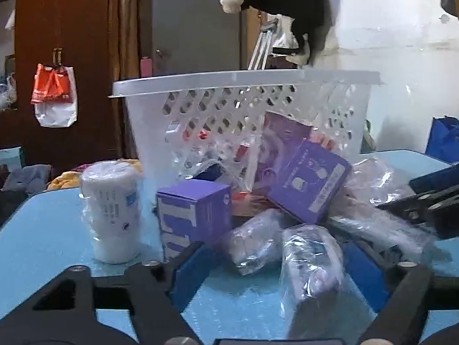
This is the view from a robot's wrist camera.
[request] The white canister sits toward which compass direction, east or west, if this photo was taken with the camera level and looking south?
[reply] East
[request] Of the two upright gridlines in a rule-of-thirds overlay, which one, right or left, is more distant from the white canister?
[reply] Right
